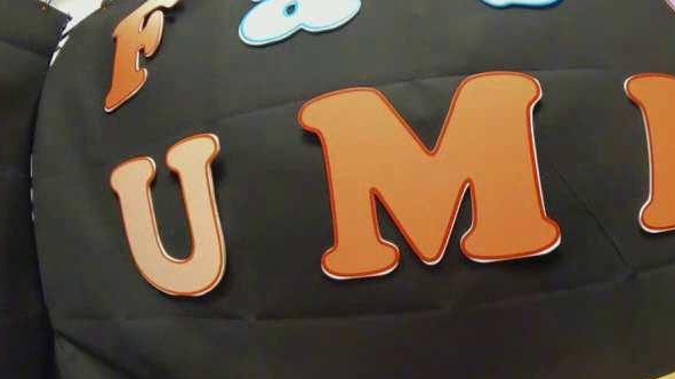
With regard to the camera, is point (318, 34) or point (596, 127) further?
point (318, 34)

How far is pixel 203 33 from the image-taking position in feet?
2.273

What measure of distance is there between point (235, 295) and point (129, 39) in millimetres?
787

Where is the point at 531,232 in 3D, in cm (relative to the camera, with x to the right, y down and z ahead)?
(29.5, 6.9, 49.6)

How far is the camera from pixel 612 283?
18.40 inches

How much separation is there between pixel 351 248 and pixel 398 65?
343mm

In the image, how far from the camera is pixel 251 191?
61.0 cm

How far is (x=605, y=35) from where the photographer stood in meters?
0.459

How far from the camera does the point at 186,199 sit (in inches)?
25.37

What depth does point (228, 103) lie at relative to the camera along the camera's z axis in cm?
63.8

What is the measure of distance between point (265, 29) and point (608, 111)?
0.633 metres

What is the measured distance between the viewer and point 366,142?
55.5 cm

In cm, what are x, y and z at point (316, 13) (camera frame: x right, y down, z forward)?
(-5.1, -37.8, 61.5)

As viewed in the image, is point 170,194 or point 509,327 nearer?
point 509,327

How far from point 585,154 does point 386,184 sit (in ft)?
1.045

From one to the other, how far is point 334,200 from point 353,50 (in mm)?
288

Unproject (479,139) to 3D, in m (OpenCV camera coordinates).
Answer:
(0.208, -0.089, 0.512)

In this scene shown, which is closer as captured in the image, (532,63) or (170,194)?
(532,63)

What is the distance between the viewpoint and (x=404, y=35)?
55.8 cm

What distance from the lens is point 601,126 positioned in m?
0.460

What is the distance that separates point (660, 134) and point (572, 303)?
14.72 inches
